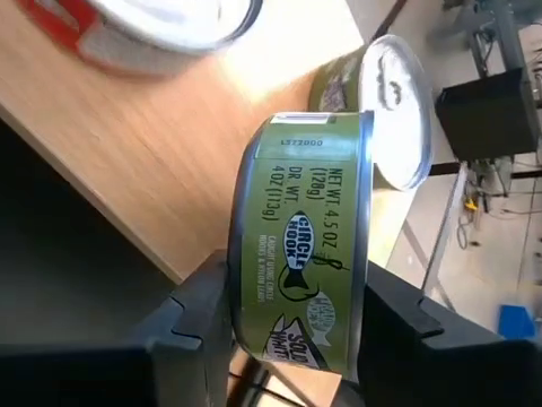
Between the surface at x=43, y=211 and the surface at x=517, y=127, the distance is 3.520 meters.
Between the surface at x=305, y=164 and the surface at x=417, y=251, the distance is 2.842 meters.
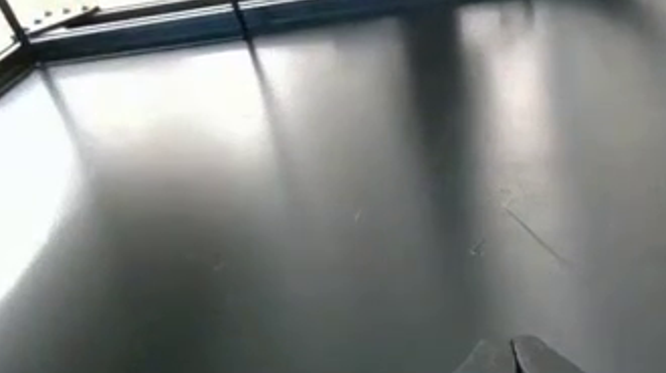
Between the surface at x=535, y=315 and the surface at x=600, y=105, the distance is 0.163 meters.
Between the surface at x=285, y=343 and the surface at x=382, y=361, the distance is 0.043 meters.
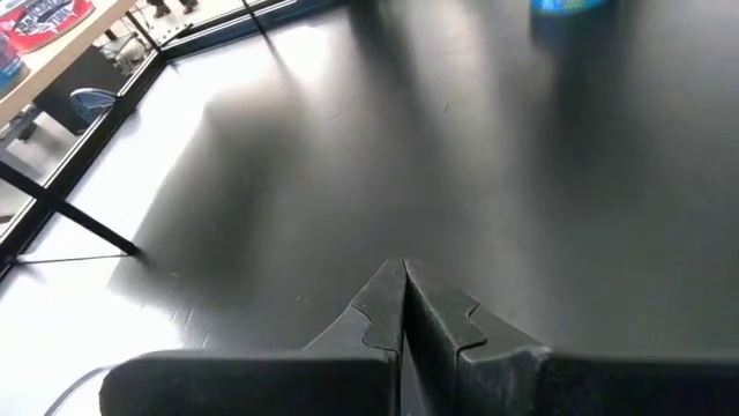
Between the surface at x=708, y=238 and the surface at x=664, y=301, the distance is 0.042 meters.
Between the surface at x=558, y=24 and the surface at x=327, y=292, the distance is 0.302 meters.
